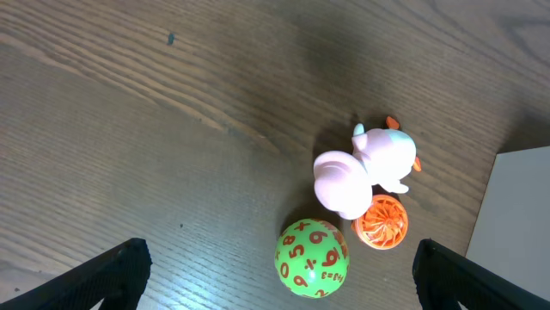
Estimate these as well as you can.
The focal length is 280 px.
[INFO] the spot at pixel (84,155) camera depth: 279 mm
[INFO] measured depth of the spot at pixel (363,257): 288 mm
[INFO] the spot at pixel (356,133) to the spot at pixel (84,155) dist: 273 mm
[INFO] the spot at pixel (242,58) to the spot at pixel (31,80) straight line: 218 mm
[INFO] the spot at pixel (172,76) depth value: 297 mm
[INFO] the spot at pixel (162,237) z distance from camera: 275 mm
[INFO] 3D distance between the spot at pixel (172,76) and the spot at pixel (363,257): 276 mm
